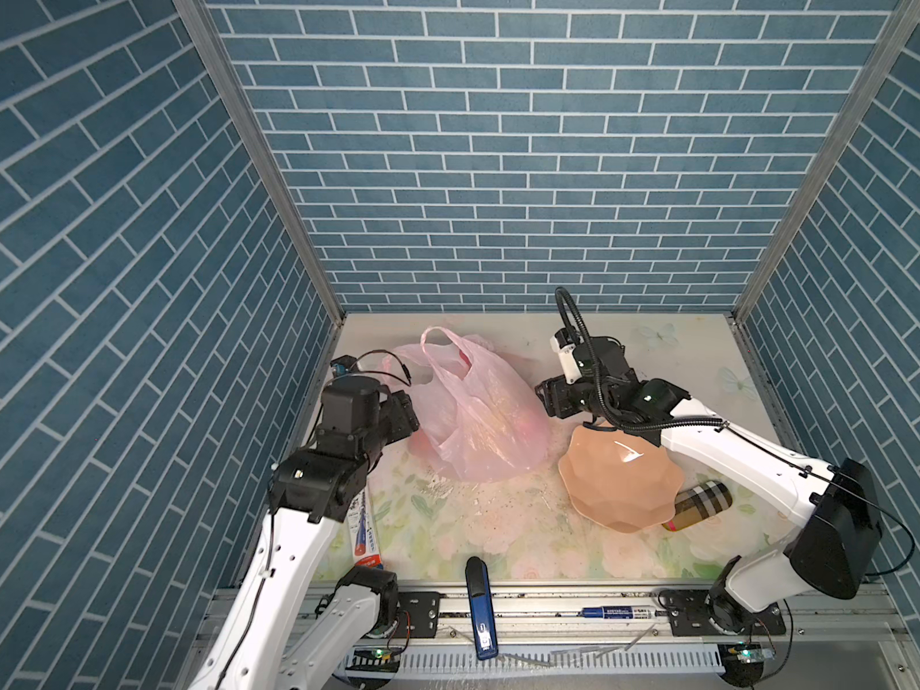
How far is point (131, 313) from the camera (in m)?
0.60
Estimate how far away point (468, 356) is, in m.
0.86
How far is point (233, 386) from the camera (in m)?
0.82
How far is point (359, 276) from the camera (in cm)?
116.9
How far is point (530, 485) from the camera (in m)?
0.91
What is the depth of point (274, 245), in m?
0.97
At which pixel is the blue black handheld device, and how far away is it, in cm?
(477, 579), 77.4 cm
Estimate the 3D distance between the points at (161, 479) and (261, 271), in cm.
45.3
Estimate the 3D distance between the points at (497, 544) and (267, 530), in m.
0.49
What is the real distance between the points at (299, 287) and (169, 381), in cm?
44.7
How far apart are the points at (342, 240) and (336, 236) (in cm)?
1.7
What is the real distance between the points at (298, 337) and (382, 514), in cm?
50.5
